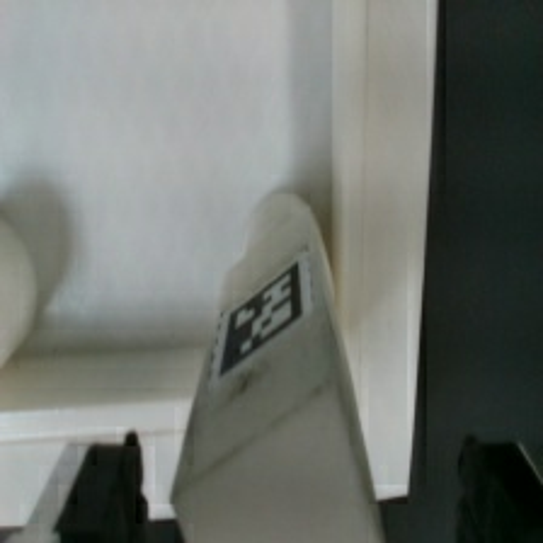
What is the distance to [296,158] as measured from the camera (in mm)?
143

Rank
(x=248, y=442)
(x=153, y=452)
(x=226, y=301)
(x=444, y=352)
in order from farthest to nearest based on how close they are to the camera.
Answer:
(x=444, y=352)
(x=153, y=452)
(x=226, y=301)
(x=248, y=442)

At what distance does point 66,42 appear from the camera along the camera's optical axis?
0.135 metres

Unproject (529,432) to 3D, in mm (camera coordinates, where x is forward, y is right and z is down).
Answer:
(170, 113, 41)

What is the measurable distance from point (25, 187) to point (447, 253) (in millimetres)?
163

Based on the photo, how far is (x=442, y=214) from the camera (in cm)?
15.1

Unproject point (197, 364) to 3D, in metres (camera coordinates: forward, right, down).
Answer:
(0.147, -0.030, 0.021)

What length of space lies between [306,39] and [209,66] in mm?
35

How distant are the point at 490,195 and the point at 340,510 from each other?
119 mm

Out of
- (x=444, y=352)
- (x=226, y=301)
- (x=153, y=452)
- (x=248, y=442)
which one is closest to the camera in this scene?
(x=248, y=442)

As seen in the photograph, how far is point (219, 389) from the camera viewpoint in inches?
3.12

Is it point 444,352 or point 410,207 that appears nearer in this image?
point 410,207

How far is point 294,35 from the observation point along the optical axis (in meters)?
0.135

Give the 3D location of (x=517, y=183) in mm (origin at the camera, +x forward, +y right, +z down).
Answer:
(150, 94, -18)

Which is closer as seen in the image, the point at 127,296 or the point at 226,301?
the point at 226,301

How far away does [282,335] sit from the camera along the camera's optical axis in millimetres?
79

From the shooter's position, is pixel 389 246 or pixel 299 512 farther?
pixel 389 246

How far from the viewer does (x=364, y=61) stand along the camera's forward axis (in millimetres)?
113

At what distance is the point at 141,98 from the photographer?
0.454 feet

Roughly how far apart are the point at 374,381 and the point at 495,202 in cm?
6.6

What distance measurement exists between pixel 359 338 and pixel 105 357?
0.326 ft

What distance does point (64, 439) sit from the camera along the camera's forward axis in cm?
13.4
